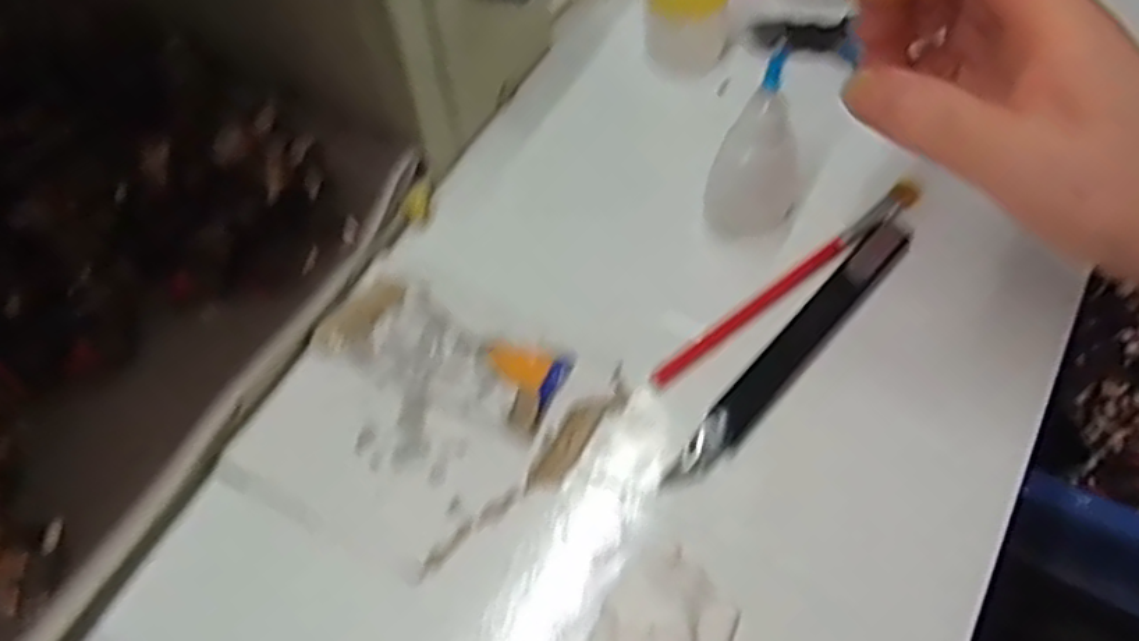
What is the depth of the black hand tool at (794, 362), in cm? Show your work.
Edges: (900, 225), (674, 484)
Real size across the line of sight ≈ 13.1 cm
Apparent size = √((900 - 674)² + (484 - 225)²) = 344 px
Focal length ≈ 880 px
Depth = focal length · real size / apparent size = 880 · 13.1 / 344 = 33.5 cm
